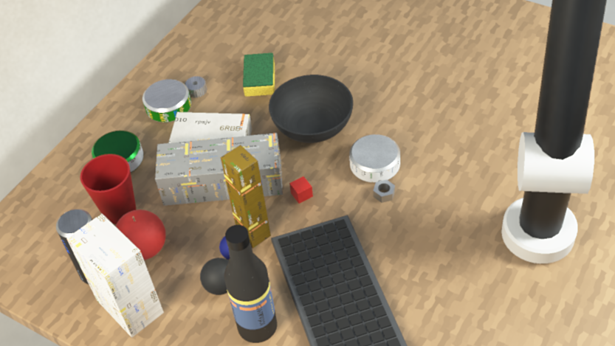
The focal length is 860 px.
true distance the sponge seen at 258,74 to the can seen at 374,158 (m): 0.3
est. distance the box seen at 116,274 to the spot at 293,99 (m): 0.5
distance from camera to the sponge seen at 258,74 (m): 1.6
the nut seen at 382,187 distance from lens (m): 1.4
3D dist the spot at 520,175 to the nut seen at 382,187 (m): 0.3
farther of the can seen at 374,158 and the box seen at 116,274: can
closer: the spot at 8,332 or the spot at 293,99: spot at 293,99
the spot at 385,184 distance to camera (m): 1.4
